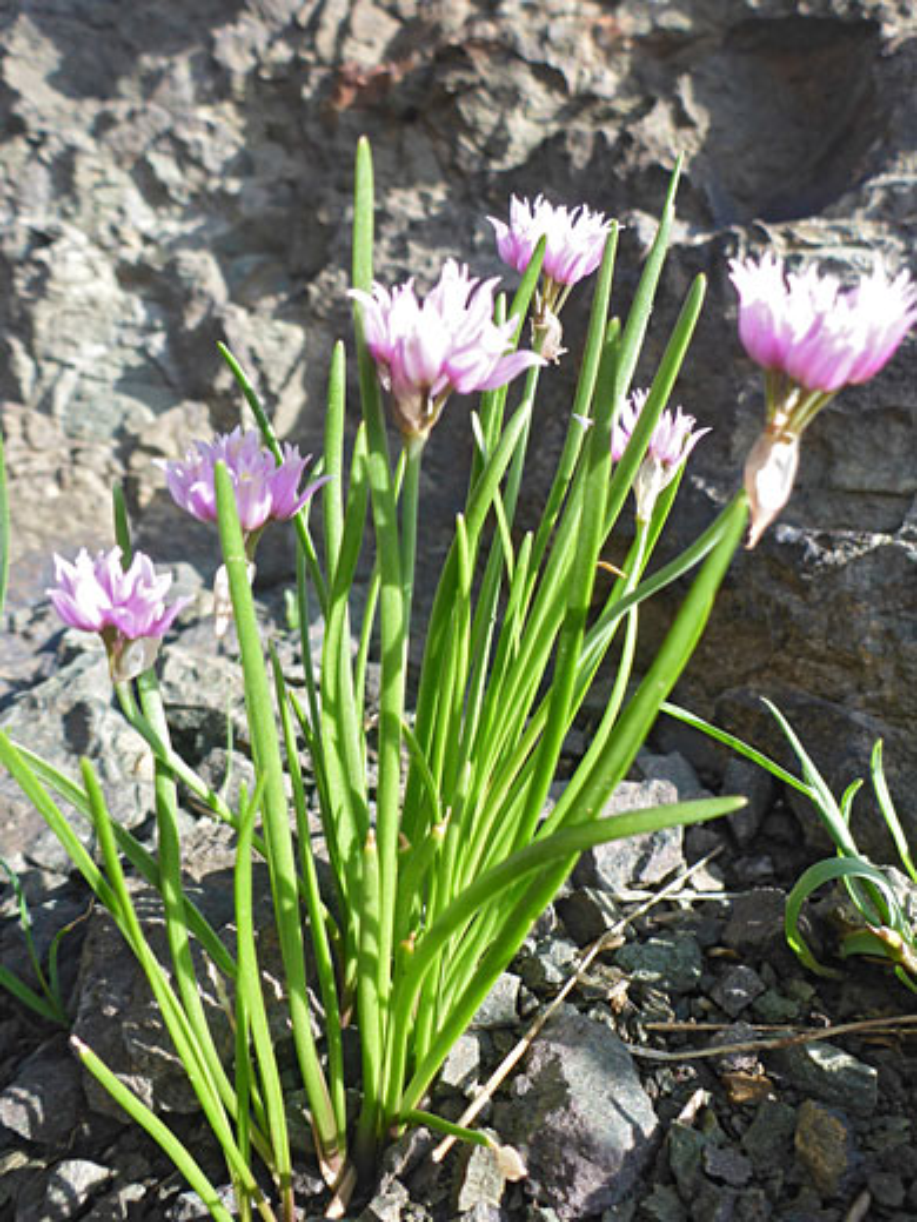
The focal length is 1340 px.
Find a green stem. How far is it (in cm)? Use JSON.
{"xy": [278, 823], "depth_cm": 28.9}
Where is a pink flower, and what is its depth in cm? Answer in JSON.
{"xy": [438, 344], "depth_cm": 26.9}
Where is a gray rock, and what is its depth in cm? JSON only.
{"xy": [579, 1117], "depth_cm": 31.9}
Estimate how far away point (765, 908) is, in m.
0.384
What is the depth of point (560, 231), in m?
0.337
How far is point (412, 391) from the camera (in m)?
0.276
